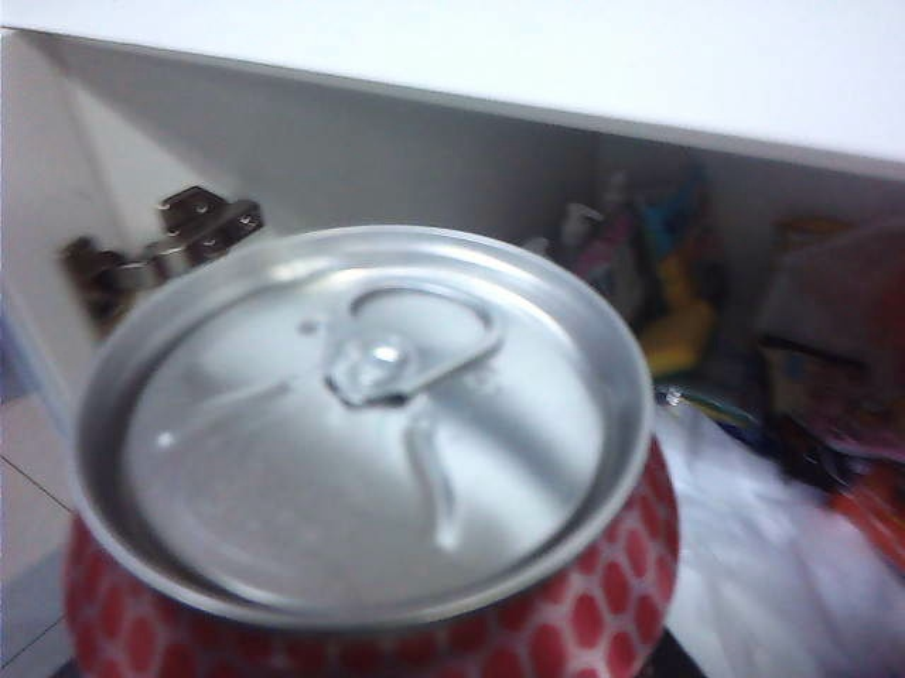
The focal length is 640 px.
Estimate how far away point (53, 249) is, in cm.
29.4
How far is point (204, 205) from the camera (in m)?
0.359
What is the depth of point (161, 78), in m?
0.317
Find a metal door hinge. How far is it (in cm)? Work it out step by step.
Position in the image: (202, 225)
Edge pixels: (78, 294), (222, 198)
Apparent size = sqrt((222 - 78)^2 + (294 - 198)^2) = 173 px
Actual size: about 9.3 cm
Depth = focal length * actual size / apparent size = 640 * 9.3 / 173 = 34.4 cm
